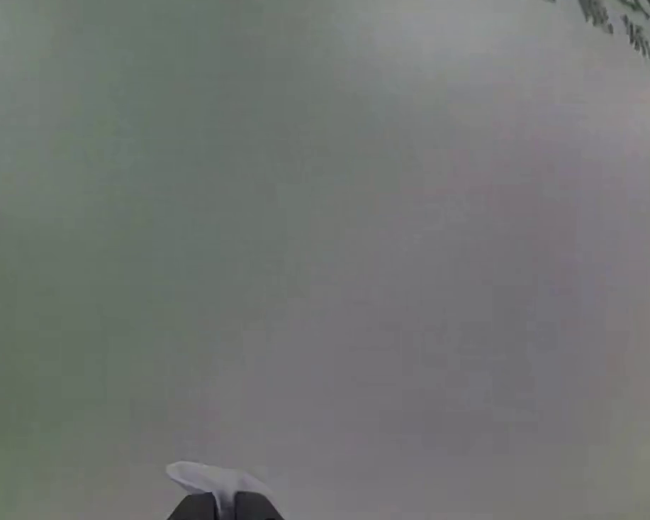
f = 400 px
Q: Work out how far pixel [370, 389] is from the camera's viewpoint. Give it in cm. Round it.
A: 19
Q: Camera-to-pixel [532, 460] range? Give it in cm. Round it.
A: 20
Q: Tell me the distance between the camera and pixel [451, 79]. Give it in cm. Round it.
A: 22
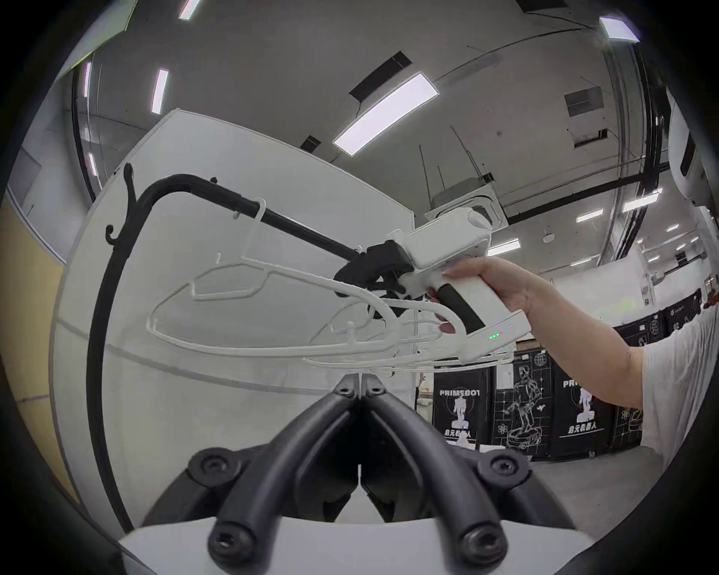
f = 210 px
Q: Work out how far pixel [472, 396] is from the camera's viewpoint. Give it in cm. Round it.
A: 208
Q: Camera-to-pixel [308, 221] range? Give it in cm. Round it.
A: 65
Q: Tell me the distance between the camera and pixel [521, 291]. Give it in cm. Round it.
A: 20
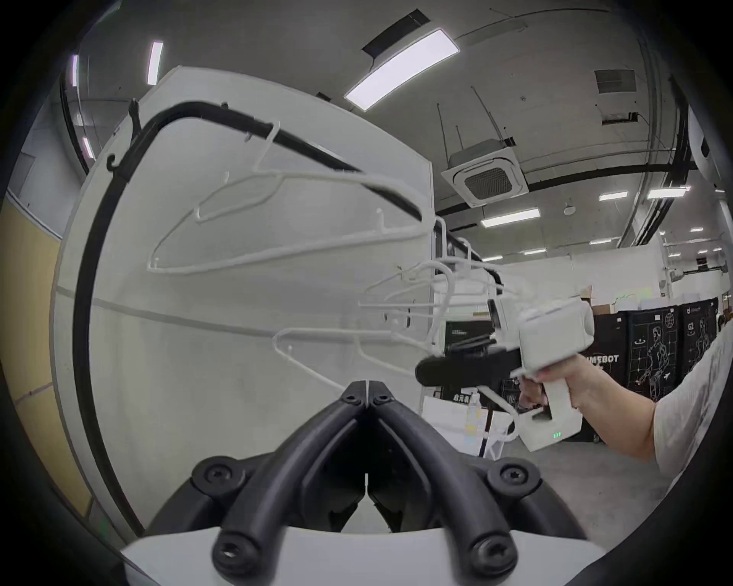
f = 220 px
Q: Work out how far pixel [382, 295] is from the camera's viewpoint. Give it in cm. Round it.
A: 64
Q: Camera-to-pixel [288, 217] range? Give it in cm. Round it.
A: 51
Q: Tell me the distance between the camera and pixel [508, 259]. Give it in cm. Round it.
A: 454
